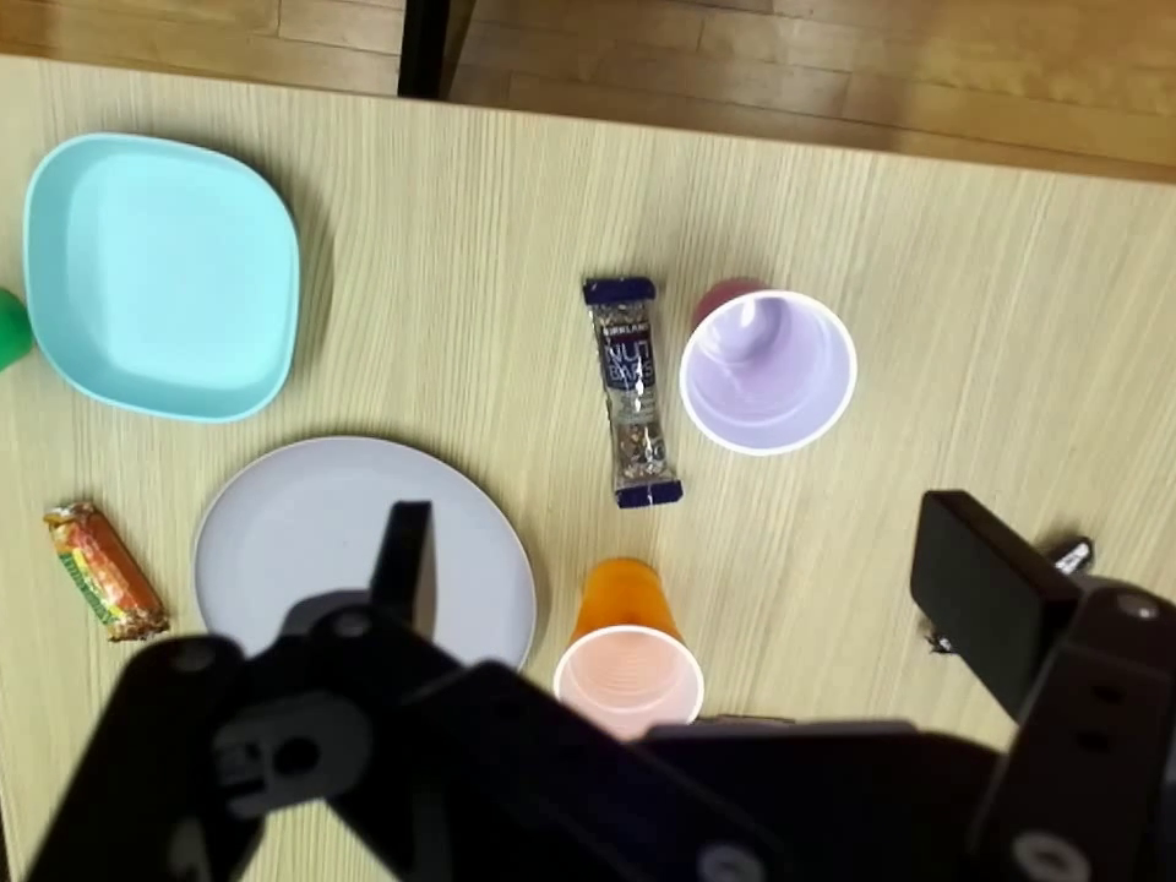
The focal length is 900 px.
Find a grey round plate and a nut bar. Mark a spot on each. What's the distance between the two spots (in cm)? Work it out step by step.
Grey round plate: pixel (290, 526), depth ~ 67.7 cm
Nut bar: pixel (632, 392), depth ~ 59.5 cm
Offset in the image plane ~ 26.4 cm
Depth offset = 67.7 - 59.5 = 8.2 cm
Distance = sqrt(offset in the image plane**2 + depth offset**2) = sqrt(26.4**2 + 8.2**2) = 27.6 cm
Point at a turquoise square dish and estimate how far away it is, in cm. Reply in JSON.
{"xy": [162, 277], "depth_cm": 62.2}
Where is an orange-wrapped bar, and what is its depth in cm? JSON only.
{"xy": [104, 571], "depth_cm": 68.2}
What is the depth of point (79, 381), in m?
0.628
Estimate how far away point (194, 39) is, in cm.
127.7
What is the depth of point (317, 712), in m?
0.113
